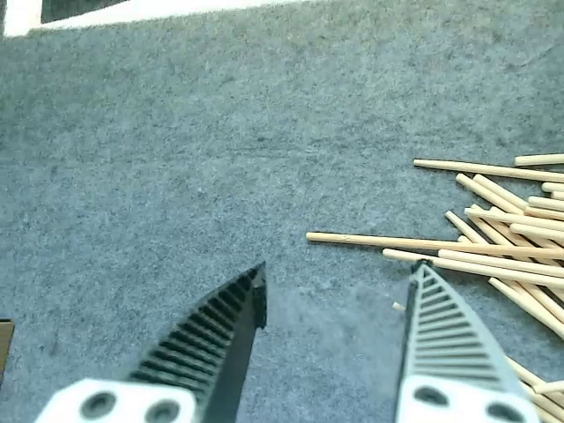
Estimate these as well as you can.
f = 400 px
(1) Quick one: the surface at x=529, y=309 nearer the lens than the surface at x=424, y=385? Return a boolean.
Solution: false
(2) From this vantage point, how far off is the surface at x=96, y=170?
Solution: I'd estimate 35 centimetres.
(3) How far away from the viewer does the surface at x=110, y=290 sit?
Solution: It's 32 centimetres away.
(4) Please tell me the depth of the surface at x=382, y=295 as seen from the camera.
Solution: About 25 centimetres from the camera.
